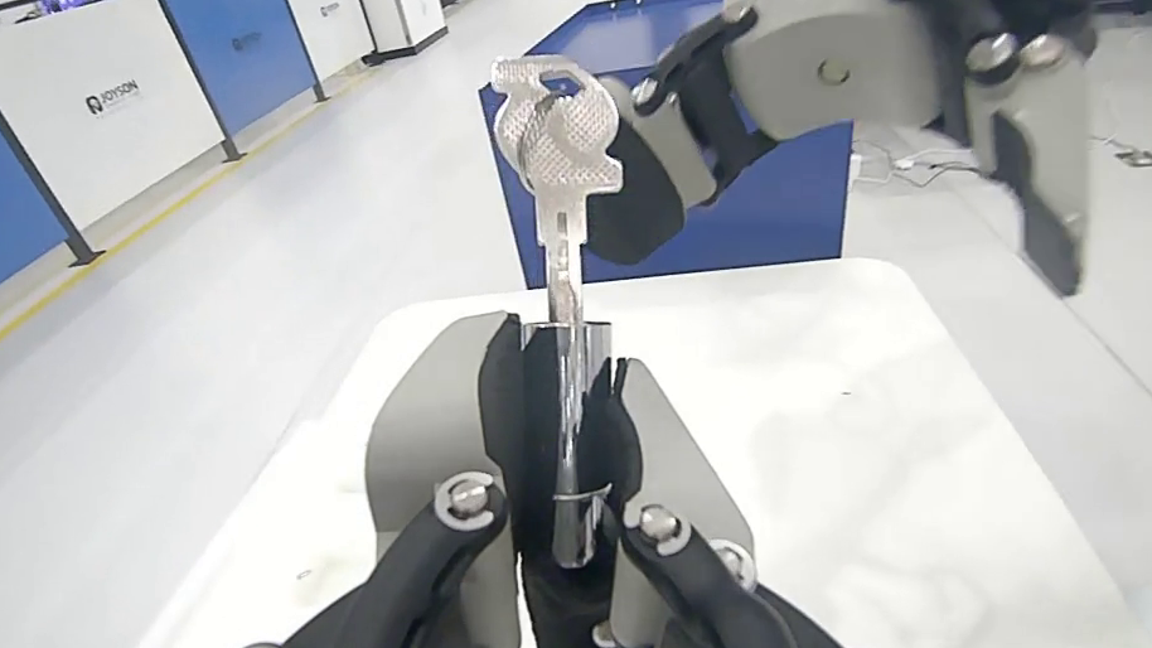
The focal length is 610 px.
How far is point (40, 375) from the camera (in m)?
2.093
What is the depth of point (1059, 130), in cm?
13.3
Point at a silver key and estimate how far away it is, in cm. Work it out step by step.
Position in the image: (551, 136)
Opposite edges: (551, 56), (570, 323)
Span in pixels = √((570 - 551)² + (323 - 56)²) = 268 px
True span ≈ 5.0 cm
Distance from the camera = focal length · true span / span in pixels = 610 · 5.0 / 268 = 11.4 cm
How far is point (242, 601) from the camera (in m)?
0.393
